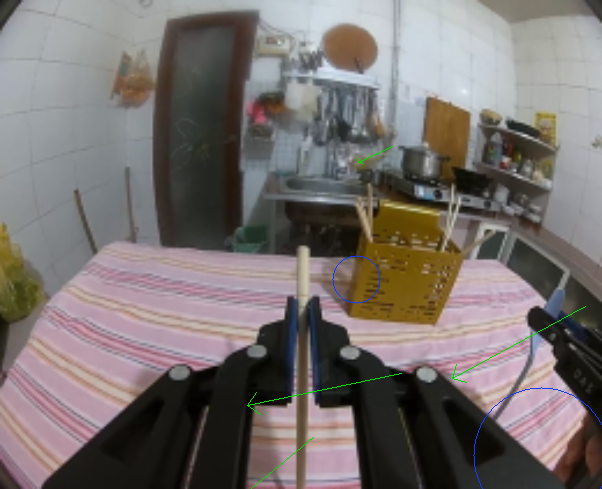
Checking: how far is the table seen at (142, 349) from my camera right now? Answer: Looking through the camera, the table seen at (142, 349) is about 24.7 centimetres away.
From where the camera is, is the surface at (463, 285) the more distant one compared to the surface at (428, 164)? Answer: no
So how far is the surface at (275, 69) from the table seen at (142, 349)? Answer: In the real scene, the surface at (275, 69) and the table seen at (142, 349) are separated by 156.3 centimetres, point to point.
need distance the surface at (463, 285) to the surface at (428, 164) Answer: The actual distance between the surface at (463, 285) and the surface at (428, 164) is close to 94.9 centimetres.
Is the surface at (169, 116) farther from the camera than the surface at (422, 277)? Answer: yes
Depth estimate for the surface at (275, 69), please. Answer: In this image, the depth of the surface at (275, 69) is roughly 123.8 centimetres.
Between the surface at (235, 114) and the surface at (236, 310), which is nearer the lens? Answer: Between the surface at (236, 310) and the surface at (235, 114), the one that comes first in depth is the surface at (236, 310).
